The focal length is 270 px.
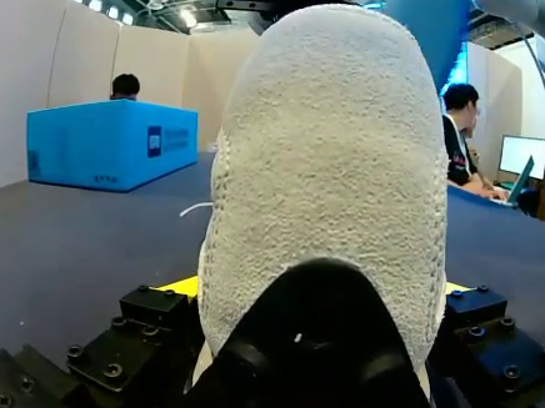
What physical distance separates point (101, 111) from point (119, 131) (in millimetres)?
50

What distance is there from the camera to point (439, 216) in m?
0.056

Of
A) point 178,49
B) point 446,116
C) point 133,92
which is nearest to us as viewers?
point 446,116

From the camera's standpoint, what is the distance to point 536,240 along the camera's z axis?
0.633 ft

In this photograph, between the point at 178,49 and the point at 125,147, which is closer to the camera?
the point at 125,147

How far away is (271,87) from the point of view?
0.203 feet

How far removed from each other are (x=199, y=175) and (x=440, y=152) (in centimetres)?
52.2

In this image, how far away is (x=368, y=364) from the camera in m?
0.046

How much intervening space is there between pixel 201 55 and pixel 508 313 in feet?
9.553

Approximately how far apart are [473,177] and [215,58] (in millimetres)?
2482

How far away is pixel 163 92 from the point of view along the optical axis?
2353 mm

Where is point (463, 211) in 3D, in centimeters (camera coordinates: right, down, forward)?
(28.0, 1.9, 31.9)

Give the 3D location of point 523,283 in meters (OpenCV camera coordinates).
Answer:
(0.188, 0.072, 0.129)

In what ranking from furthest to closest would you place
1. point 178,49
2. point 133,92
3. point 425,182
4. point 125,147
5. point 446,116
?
1. point 178,49
2. point 133,92
3. point 446,116
4. point 125,147
5. point 425,182

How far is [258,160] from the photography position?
0.200 feet

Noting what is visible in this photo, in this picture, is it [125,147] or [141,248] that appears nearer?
[141,248]

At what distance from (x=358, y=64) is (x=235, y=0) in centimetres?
12.8

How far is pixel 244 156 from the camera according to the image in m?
0.063

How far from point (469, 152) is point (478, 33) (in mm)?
3248

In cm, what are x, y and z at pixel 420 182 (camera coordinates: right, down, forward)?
(3.5, -0.5, 5.6)

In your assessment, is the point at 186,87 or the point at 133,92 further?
the point at 186,87

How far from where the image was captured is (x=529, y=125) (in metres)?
1.730

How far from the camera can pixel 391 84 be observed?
0.057 metres
